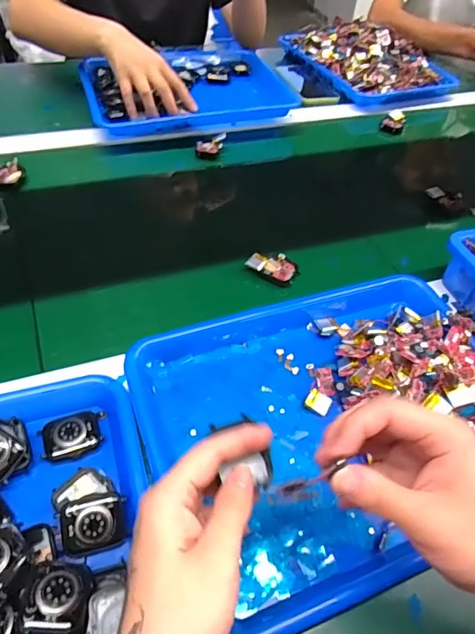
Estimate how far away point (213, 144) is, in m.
0.68
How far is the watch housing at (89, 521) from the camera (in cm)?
31.4
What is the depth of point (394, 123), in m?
0.78
